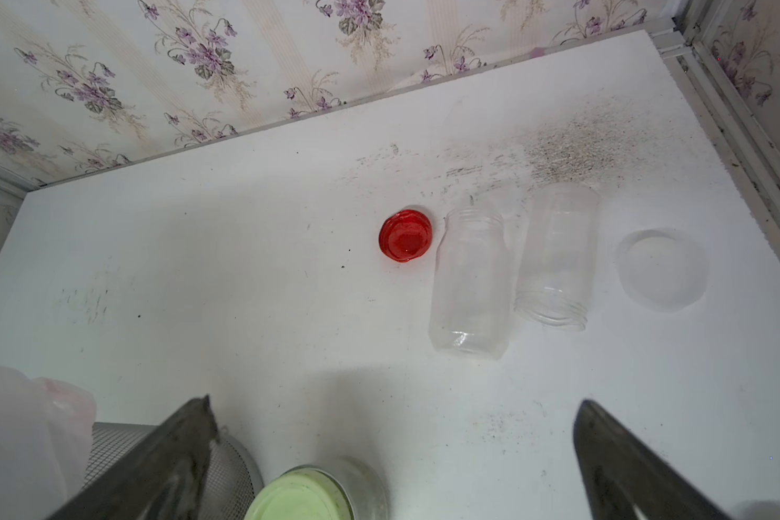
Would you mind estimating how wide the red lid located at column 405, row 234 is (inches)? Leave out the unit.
2.6
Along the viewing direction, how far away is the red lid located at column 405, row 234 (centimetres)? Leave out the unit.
43.1
